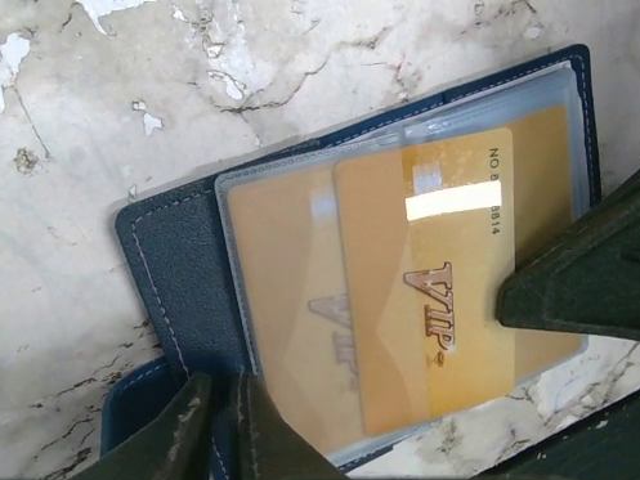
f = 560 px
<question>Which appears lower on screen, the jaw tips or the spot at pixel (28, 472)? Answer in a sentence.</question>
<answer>The spot at pixel (28, 472) is lower in the image.</answer>
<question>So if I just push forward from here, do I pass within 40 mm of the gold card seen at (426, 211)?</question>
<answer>no</answer>
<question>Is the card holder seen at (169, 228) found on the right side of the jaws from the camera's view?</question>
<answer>no</answer>
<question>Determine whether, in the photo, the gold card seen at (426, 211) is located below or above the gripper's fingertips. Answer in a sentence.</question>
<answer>The gold card seen at (426, 211) appears above the gripper's fingertips in the photo.</answer>
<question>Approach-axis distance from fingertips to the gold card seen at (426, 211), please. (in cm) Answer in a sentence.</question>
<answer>Counting only the direction the gripper points, the gold card seen at (426, 211) is ahead of the jaw tips by 4.4 cm.</answer>
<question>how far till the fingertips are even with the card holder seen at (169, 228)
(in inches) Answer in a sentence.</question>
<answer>The forward offset of the card holder seen at (169, 228) from the gripper's fingertips along the approach axis is 1.1 in.</answer>
